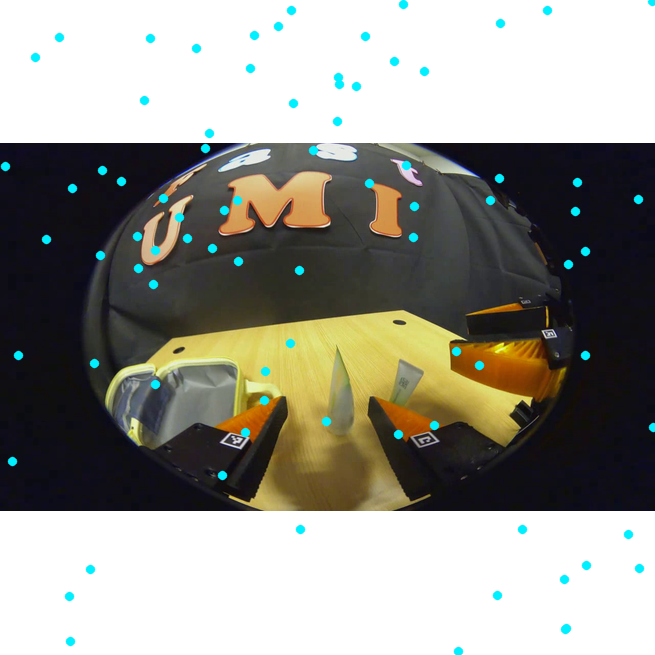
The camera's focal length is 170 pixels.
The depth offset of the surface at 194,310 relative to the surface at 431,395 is 8.7 in.
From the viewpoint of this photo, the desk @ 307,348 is 18.8 in away.
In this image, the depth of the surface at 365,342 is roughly 19.7 in.
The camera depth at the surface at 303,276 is 22.5 in.
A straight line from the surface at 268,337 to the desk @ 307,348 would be 6.1 in long.
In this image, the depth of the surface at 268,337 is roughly 21.0 in.
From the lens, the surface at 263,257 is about 19.4 in away.
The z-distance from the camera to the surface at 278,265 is 20.6 in.
